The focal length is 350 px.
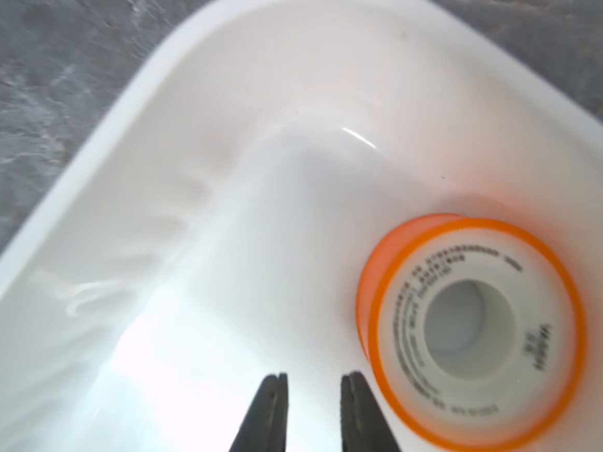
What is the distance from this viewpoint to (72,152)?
0.146m

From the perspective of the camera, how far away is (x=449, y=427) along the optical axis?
0.380 feet

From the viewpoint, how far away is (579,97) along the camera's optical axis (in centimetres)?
13.7

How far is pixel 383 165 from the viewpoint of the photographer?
133 mm

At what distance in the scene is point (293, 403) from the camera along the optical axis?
0.137m

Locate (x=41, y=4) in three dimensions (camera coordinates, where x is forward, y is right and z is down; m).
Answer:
(0.145, -0.112, -0.089)

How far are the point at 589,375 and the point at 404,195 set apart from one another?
0.260 ft

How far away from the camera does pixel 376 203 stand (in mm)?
134

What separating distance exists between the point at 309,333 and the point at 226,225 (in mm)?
50

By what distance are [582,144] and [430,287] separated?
0.057m

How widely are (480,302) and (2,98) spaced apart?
209mm

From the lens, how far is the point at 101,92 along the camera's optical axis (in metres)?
0.145

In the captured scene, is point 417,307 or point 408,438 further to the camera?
point 408,438

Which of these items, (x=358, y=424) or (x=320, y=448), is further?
(x=320, y=448)

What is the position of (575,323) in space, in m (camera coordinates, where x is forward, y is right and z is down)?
(0.112, 0.089, 0.029)

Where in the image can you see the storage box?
[204, 24]

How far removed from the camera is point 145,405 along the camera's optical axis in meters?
0.141
